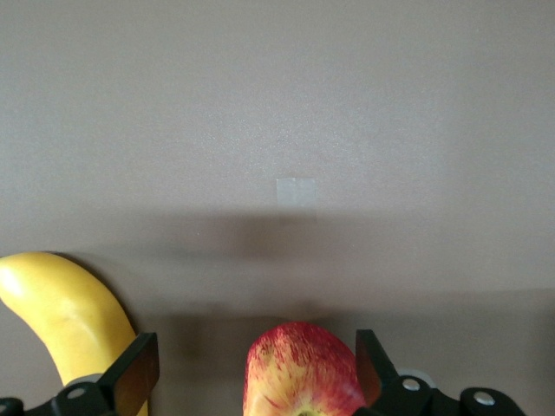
### If the camera pans steadily, which direction, right or left, keeps the banana at pixel (70, 309) in view the longest?
left

### If a cloth is pulled across the picture starting from the right edge, which gets covered first: the banana at pixel (70, 309) or the apple at pixel (301, 368)?
the apple

